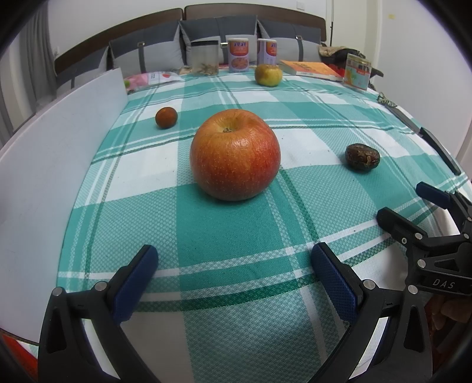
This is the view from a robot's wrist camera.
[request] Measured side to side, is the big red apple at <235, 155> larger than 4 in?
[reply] No
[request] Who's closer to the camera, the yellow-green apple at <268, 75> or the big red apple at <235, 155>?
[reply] big red apple
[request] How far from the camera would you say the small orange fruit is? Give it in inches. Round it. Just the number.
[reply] 8
